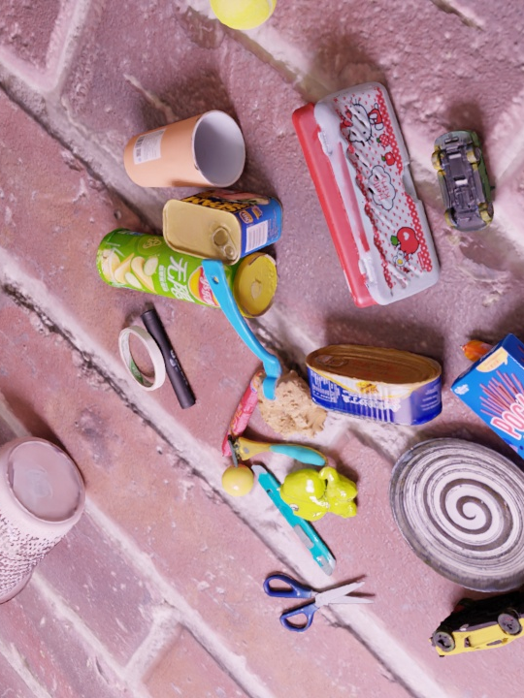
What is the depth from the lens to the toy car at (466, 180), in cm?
79.5
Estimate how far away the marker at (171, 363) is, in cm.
111.3
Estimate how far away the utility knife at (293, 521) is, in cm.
108.6
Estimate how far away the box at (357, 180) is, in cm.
84.4
